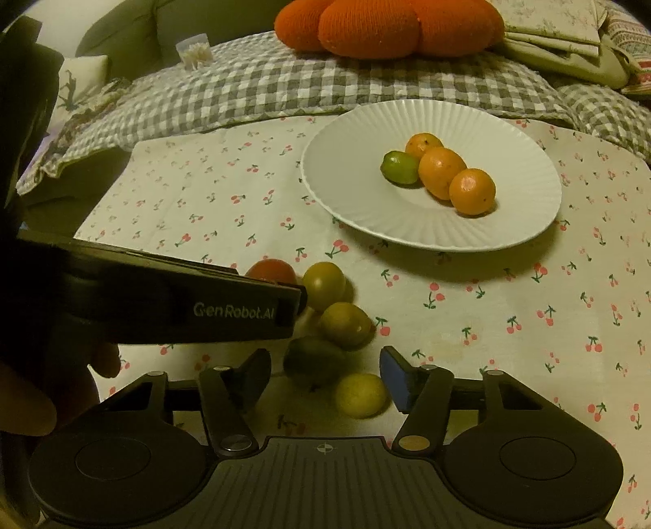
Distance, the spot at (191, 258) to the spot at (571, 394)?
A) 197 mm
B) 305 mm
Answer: B) 305 mm
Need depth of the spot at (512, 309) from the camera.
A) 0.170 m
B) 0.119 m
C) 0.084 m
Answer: A) 0.170 m
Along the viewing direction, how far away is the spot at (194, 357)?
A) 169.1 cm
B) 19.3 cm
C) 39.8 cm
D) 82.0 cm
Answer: B) 19.3 cm
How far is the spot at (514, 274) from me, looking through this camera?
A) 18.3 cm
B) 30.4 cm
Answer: A) 18.3 cm
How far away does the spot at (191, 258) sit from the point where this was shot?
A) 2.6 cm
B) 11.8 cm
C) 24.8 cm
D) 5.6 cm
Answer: C) 24.8 cm
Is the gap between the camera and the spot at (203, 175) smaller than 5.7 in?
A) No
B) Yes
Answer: A) No
